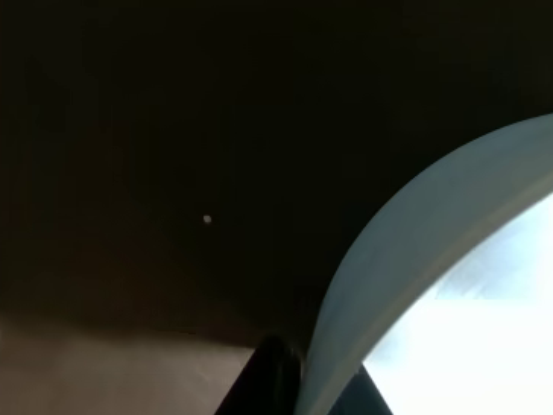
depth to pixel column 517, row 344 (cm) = 10.4
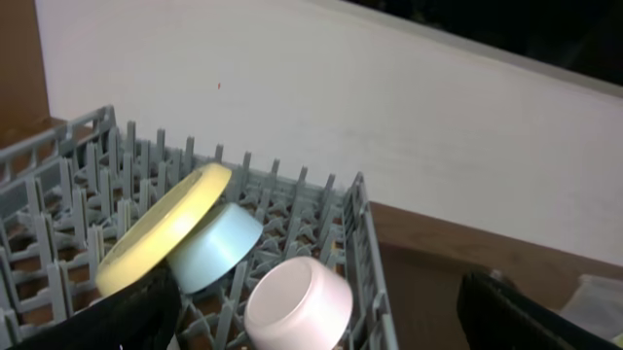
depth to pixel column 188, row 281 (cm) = 33.4
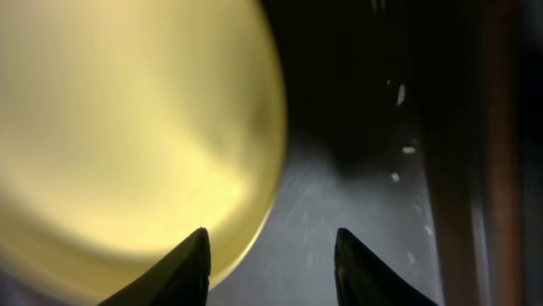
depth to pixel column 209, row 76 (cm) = 11.6
